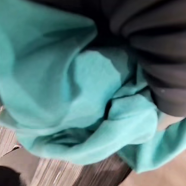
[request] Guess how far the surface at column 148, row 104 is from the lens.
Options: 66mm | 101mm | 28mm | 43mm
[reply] 101mm
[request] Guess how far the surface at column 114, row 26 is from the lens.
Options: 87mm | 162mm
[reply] 87mm
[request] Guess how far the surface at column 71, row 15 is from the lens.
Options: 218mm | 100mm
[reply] 100mm
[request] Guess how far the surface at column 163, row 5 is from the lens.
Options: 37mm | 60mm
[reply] 60mm
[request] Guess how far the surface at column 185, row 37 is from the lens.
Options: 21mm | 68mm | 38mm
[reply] 68mm
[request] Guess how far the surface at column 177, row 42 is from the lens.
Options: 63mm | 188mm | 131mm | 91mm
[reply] 91mm
